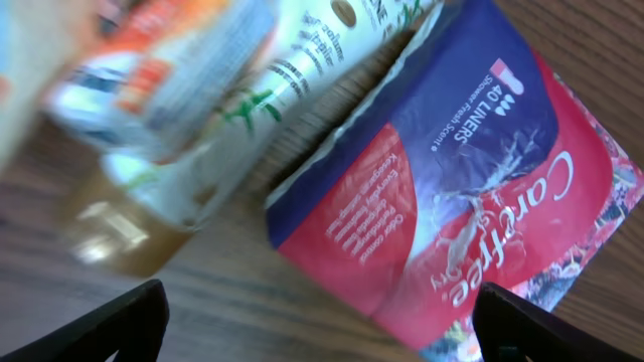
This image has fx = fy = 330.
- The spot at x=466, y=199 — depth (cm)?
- Around 12.1 centimetres.
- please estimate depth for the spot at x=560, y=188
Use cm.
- The spot at x=560, y=188 sits about 13.0 centimetres away.
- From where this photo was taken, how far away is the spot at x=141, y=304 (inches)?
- Around 3.2 inches.
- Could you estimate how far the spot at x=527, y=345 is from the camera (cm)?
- Estimated at 7.2 centimetres.
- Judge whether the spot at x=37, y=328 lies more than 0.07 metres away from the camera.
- yes
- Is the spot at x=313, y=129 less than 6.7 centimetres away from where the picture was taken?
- no
